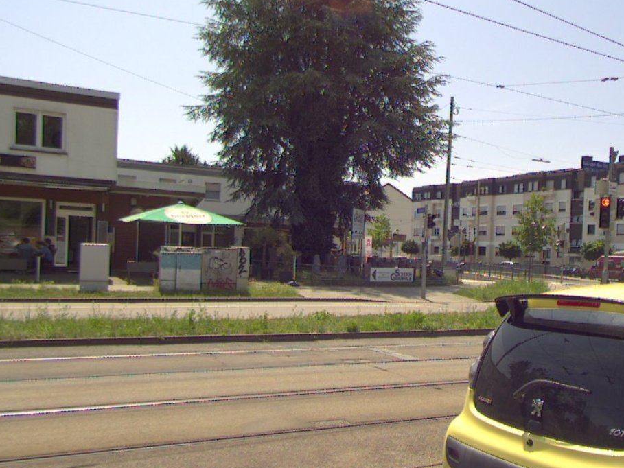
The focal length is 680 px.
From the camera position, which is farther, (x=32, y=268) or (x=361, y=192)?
(x=361, y=192)

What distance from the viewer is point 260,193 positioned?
36.4 metres

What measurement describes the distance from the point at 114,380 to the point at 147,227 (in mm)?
24169

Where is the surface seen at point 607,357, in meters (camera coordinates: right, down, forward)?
(1.38, 0.55, 3.01)

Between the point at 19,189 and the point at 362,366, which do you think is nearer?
the point at 362,366

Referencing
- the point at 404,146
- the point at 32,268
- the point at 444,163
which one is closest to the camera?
the point at 32,268

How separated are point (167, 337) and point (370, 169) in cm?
2530

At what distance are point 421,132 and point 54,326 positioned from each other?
100 feet

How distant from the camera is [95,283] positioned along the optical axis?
70.5 ft

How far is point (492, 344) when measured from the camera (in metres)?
3.73

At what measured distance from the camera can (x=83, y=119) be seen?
26907 mm

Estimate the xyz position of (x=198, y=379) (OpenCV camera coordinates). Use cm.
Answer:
(-127, 159, 781)

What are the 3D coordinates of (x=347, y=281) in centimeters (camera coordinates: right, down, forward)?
(153, 189, 2823)

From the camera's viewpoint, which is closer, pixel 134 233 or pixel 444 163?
pixel 134 233

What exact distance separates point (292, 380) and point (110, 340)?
3690 millimetres

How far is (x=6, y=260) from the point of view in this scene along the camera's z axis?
75.6 feet

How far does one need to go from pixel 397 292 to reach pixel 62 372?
18552 millimetres

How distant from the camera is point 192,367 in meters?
8.40

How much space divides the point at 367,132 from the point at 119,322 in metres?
25.8

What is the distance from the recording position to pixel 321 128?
37.5 metres

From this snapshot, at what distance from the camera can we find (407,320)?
41.8 feet

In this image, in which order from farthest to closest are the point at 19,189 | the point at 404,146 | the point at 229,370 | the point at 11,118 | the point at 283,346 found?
1. the point at 404,146
2. the point at 19,189
3. the point at 11,118
4. the point at 283,346
5. the point at 229,370

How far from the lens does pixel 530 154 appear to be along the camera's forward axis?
4701 centimetres
